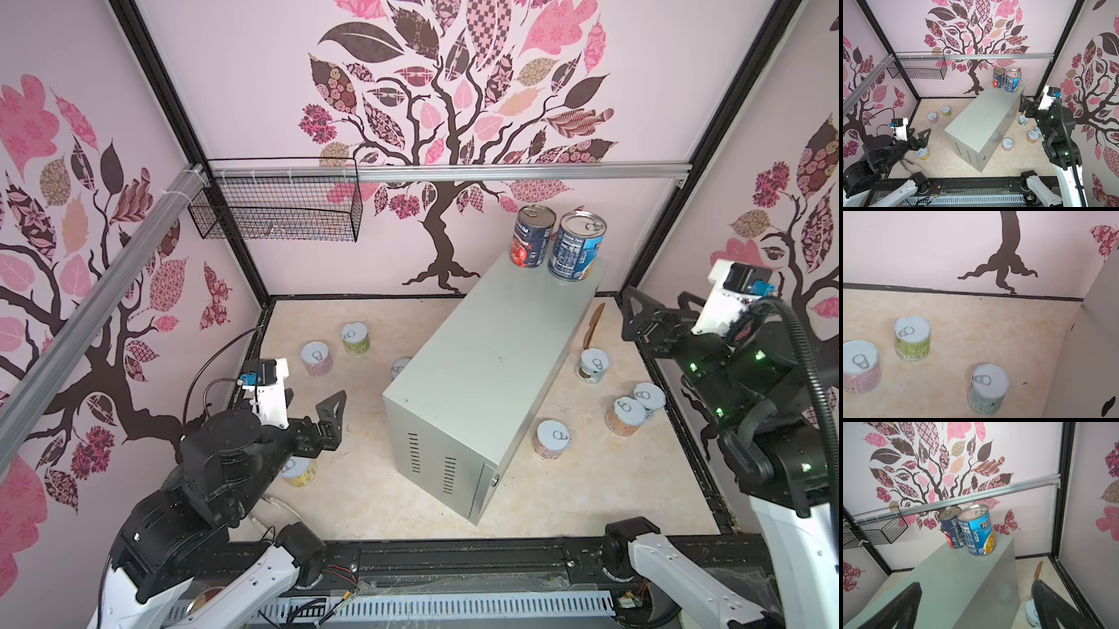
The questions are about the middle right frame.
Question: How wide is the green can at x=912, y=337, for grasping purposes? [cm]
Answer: My estimate is 6.8 cm.

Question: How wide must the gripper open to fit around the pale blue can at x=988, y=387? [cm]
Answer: Something like 7.0 cm.

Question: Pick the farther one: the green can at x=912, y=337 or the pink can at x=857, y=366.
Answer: The green can is more distant.

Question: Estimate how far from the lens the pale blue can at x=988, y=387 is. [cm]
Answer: The camera is 49.0 cm from the pale blue can at x=988, y=387.

